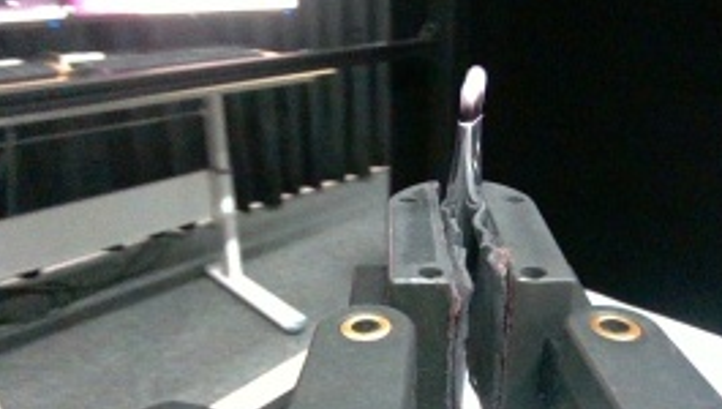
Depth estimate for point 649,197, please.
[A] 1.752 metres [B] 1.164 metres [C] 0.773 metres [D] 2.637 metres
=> B
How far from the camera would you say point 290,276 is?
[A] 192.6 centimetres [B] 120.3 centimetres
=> A
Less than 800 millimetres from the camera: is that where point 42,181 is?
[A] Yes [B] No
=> B
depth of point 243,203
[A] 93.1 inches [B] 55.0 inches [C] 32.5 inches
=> A
